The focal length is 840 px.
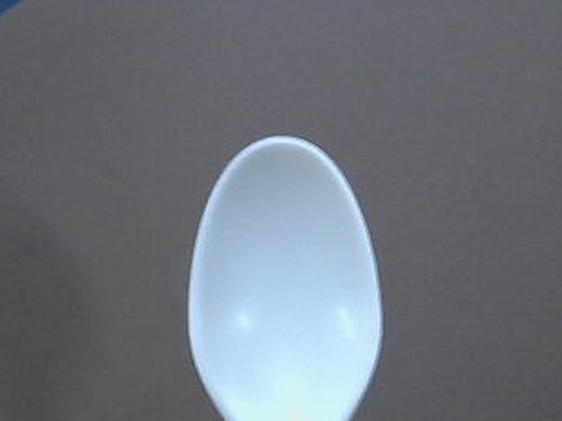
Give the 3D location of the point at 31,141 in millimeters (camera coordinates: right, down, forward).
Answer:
(-78, -22, 262)

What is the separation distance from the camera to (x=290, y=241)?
0.178 meters

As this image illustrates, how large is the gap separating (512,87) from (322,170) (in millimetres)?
96

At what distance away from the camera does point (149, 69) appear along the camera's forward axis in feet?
0.874

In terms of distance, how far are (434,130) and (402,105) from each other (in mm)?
13

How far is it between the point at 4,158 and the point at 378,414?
14.0 cm

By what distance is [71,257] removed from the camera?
0.256 meters

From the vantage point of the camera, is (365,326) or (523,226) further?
(523,226)

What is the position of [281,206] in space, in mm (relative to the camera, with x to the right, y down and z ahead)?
(0, -1, 186)

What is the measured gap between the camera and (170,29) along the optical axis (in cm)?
26.9

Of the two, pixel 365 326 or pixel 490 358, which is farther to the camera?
pixel 490 358

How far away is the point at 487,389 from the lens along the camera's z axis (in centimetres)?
25.0

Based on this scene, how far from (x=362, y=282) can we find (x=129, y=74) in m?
0.125

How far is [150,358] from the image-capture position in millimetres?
252

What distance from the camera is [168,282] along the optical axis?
25.5cm

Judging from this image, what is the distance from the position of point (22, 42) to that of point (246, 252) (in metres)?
0.133

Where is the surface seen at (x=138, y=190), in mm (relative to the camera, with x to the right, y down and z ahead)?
(-44, -6, 260)

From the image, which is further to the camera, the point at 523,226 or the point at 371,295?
the point at 523,226

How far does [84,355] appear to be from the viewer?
0.251 meters

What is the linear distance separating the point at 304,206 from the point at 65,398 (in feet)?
0.362

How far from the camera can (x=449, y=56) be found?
10.52 inches
